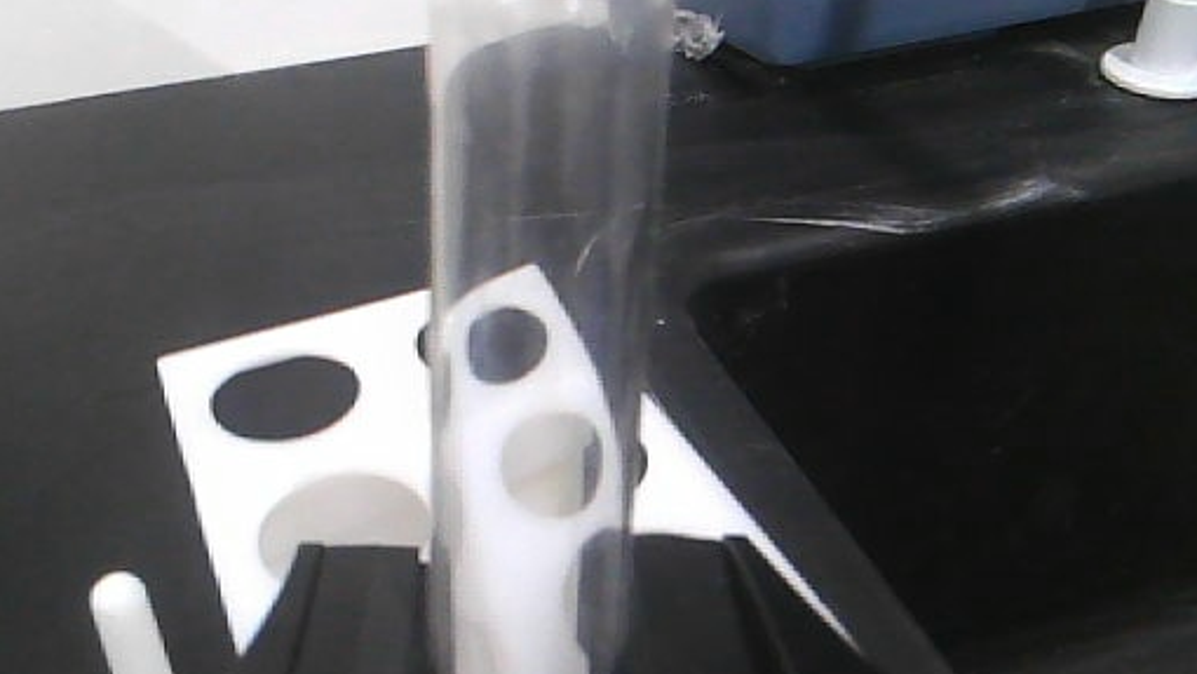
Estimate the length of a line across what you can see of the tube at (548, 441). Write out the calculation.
Physical span ~ 1.7 cm
Opposite edges: (435, 435), (635, 446)
Span in the image = sqrt((635 - 435)**2 + (446 - 435)**2) = 200 px
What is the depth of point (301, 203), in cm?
42.6
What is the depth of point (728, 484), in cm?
29.4
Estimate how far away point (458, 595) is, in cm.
10.0
